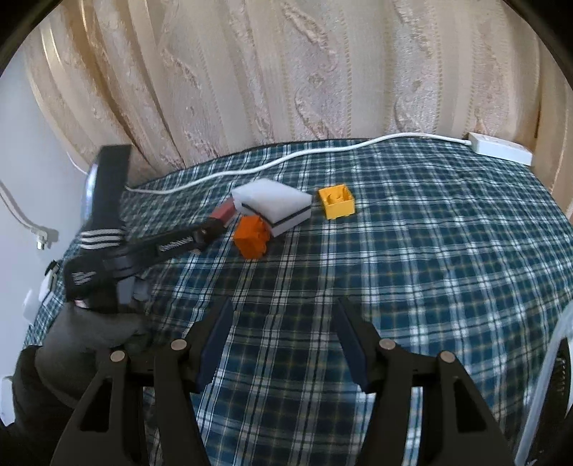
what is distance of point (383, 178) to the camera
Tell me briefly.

From the viewpoint of this photo, point (383, 178) is 10.3 in away.

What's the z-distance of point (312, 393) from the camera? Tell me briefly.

The camera sees point (312, 393) at a depth of 4.9 in.

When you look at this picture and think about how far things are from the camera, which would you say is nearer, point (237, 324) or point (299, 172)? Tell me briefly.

Between point (237, 324) and point (299, 172), the one more in the foreground is point (237, 324).

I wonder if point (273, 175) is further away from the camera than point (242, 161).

No

